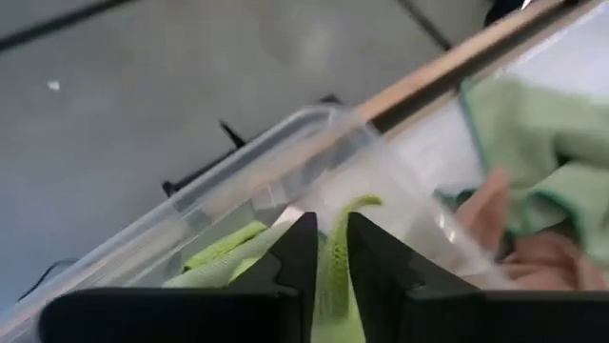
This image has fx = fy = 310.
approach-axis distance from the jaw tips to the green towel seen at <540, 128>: 0.24 m
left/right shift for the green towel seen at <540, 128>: 0.25 m right
